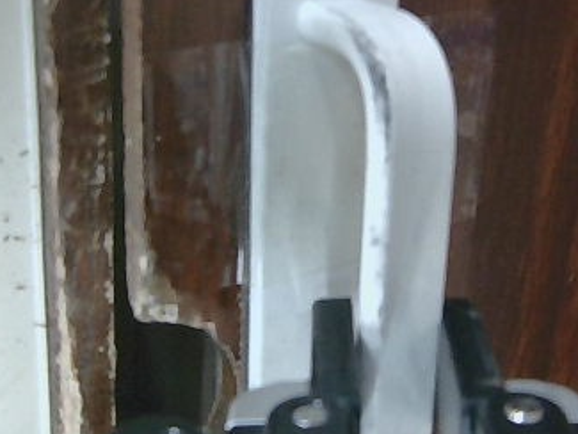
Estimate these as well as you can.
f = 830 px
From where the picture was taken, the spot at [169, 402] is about 19.9 centimeters away.
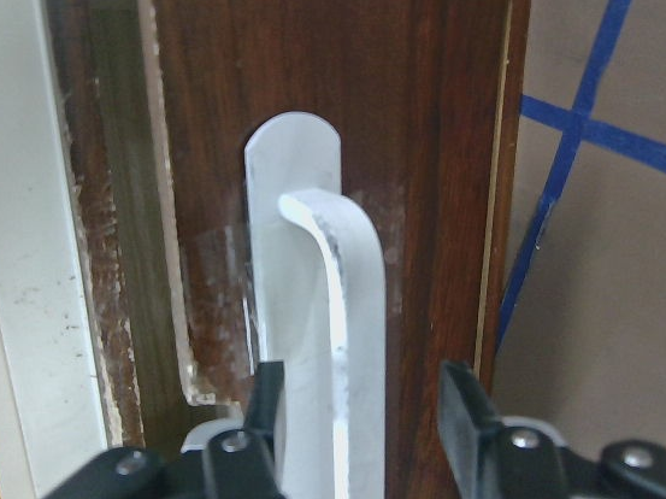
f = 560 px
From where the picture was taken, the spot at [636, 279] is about 23.9 centimeters away.
